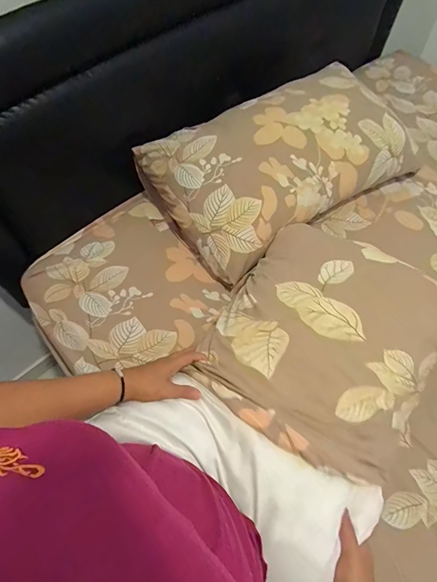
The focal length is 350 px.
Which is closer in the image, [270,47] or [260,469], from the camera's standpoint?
[260,469]

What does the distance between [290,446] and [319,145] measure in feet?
2.084

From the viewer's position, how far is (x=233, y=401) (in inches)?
19.05

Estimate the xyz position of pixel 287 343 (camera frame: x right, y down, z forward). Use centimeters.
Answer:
(10.9, 8.4, 55.2)

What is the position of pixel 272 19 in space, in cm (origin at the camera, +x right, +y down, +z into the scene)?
(14.6, -74.0, 94.4)

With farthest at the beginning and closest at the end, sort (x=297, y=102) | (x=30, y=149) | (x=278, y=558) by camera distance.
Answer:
(x=297, y=102) → (x=30, y=149) → (x=278, y=558)

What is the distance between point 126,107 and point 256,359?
70.7cm

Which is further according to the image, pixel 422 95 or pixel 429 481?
pixel 422 95

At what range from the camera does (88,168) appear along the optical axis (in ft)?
2.975

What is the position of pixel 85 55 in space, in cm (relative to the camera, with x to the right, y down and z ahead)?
(-26.0, -46.0, 67.7)

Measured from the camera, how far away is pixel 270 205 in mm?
753

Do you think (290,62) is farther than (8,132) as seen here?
Yes

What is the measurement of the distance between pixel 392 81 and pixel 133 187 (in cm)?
91.4

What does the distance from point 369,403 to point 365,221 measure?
54.6 centimetres

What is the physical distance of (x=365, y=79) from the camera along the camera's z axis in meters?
1.167

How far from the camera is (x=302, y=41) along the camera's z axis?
41.40 inches

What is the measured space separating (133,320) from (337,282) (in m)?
0.432

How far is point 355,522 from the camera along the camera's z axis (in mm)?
452

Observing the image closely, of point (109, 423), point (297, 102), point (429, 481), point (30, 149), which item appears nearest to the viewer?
point (109, 423)

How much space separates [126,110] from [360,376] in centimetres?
80.9

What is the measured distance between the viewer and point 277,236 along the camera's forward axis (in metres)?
0.775

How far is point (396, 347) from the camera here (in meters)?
0.551

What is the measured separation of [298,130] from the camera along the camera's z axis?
2.587ft
